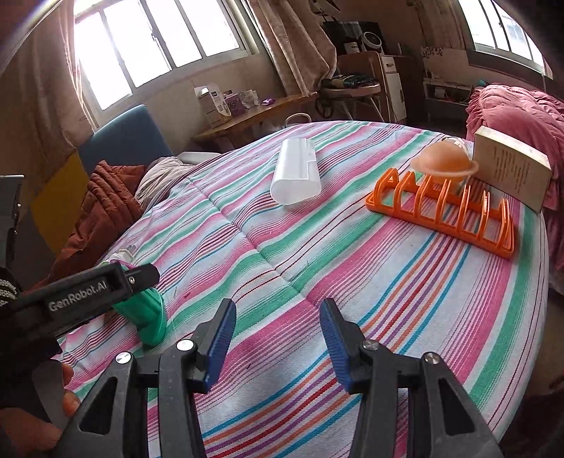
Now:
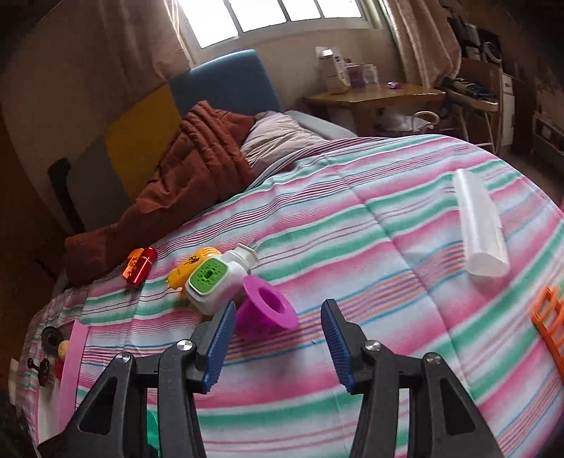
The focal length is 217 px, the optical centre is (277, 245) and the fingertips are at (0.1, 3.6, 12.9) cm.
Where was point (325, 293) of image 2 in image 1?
[171, 261]
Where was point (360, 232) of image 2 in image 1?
[200, 216]
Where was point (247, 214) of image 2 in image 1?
[134, 236]
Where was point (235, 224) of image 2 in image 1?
[126, 245]
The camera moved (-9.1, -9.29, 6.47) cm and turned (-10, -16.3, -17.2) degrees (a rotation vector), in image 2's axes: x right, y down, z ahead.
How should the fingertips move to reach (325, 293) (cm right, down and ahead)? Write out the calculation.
Match in image 1: (171, 261)
Lens distortion: small
With the camera's turn undone = (171, 261) rotated by (10, 16.3, 17.2) degrees = (244, 203)
Parallax in y = 203 - 293 = -90 px
Pixels from centre = 203 - 245 = -42 px
Depth = (focal length * move down - pixels from centre * move ahead) / parallax = (217 * (-9.29) - (-42) * 6.47) / (-90) = (-2015.93 - (-271.74)) / (-90) = -1744.19 / (-90) = 19.4 cm
Right of the camera ~ 4.5 cm
Down from the camera ~ 4.4 cm
Offset = (right, down, depth) - fingertips = (4.5, 4.4, 19.4) - (0.1, 3.6, 12.9) = (4.4, 0.8, 6.5) cm
Between the fingers? no
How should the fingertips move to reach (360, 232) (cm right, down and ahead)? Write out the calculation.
Match in image 1: (200, 216)
Lens distortion: too large to triangulate
Depth ~ 22.0 cm
Right of the camera ~ 8.9 cm
Down from the camera ~ -1.4 cm
Offset = (right, down, depth) - fingertips = (8.9, -1.4, 22.0) - (0.1, 3.6, 12.9) = (8.8, -5.0, 9.1) cm
Between the fingers? no
